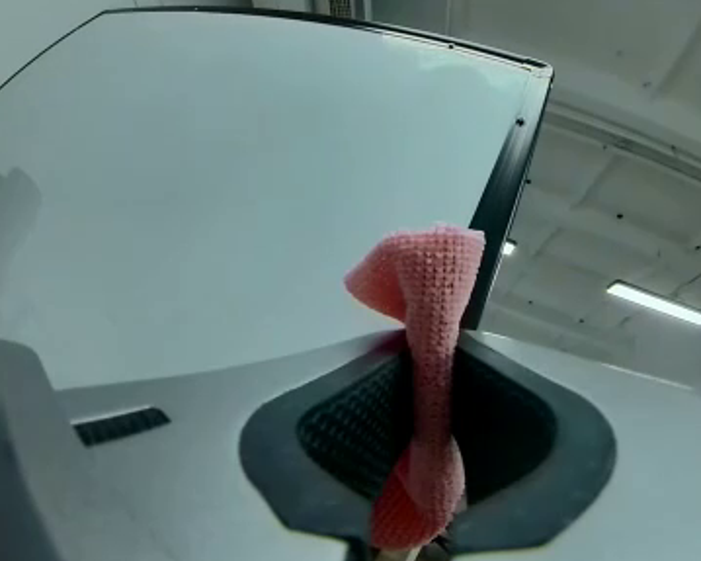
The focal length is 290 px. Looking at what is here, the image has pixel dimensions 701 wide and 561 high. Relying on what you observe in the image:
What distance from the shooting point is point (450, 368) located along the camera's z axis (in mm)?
93

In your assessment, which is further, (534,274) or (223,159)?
(534,274)

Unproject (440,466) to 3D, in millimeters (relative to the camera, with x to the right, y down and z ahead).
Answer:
(28, 69, 102)

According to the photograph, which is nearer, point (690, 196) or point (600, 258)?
point (690, 196)

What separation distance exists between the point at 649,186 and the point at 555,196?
92.9 centimetres

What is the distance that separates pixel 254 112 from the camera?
0.681ft

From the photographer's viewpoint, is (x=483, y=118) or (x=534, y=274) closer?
(x=483, y=118)

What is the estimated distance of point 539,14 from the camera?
40.24 inches

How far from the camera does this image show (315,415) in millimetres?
82

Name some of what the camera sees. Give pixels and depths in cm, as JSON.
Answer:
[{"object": "pink knitted cloth", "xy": [430, 284], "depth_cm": 8.6}]

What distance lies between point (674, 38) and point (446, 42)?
1963mm

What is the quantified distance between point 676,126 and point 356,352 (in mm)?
2417

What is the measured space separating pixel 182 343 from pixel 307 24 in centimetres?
34.0

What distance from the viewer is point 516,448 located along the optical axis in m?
0.075

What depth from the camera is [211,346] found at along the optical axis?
0.144 m

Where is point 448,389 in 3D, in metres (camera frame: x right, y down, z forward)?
(0.030, 0.037, 0.096)

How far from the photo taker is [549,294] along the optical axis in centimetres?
404.5

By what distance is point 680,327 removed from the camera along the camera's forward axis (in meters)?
2.673
